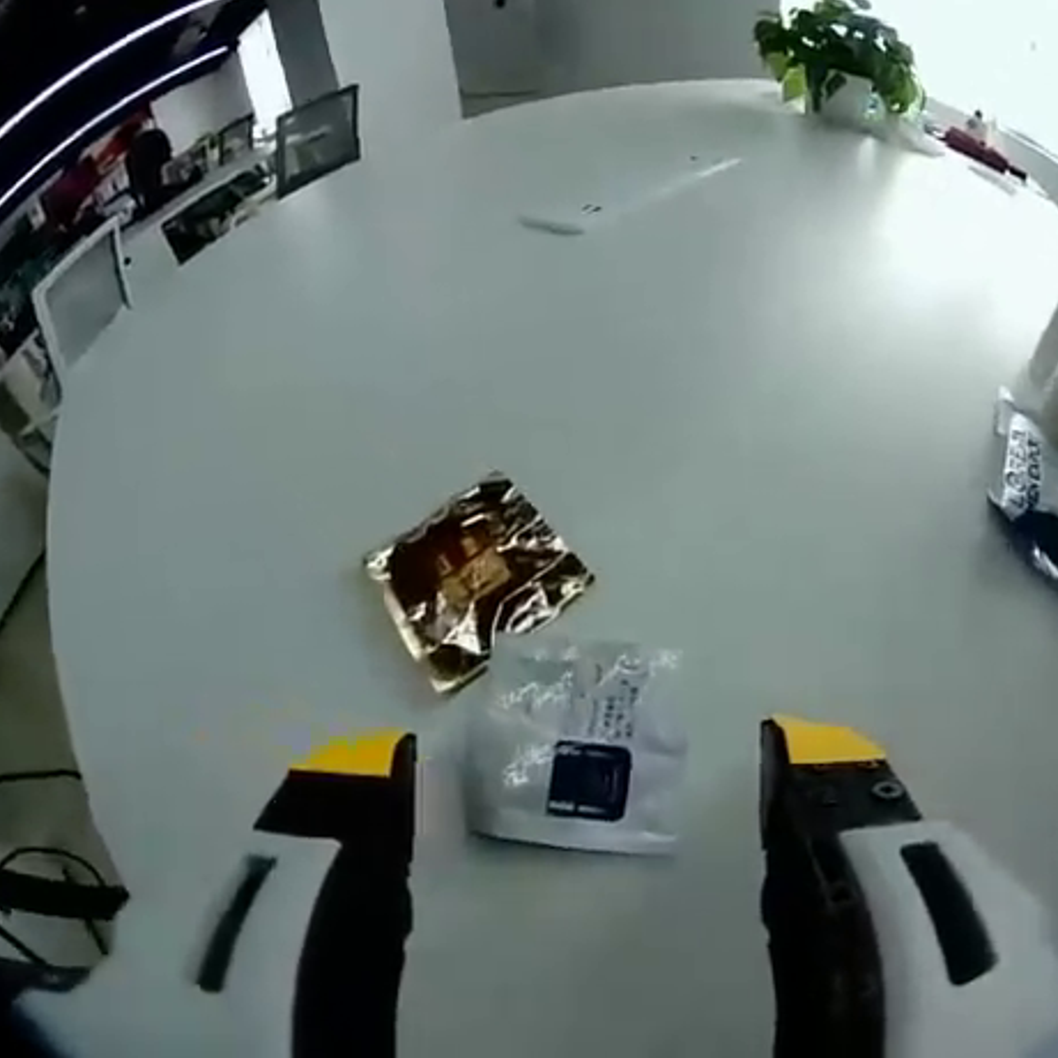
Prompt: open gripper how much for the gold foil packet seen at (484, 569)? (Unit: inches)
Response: Close to 2.5 inches.

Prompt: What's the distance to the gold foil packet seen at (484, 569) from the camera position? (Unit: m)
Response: Around 0.162 metres.

